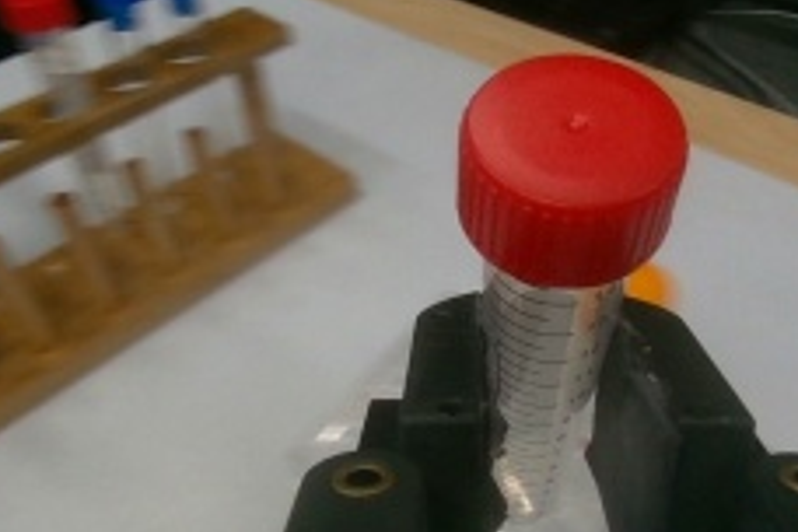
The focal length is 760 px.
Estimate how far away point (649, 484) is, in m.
0.078
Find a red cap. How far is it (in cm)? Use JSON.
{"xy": [575, 148], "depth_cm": 5.6}
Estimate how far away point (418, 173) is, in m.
0.417
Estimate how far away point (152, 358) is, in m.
0.327
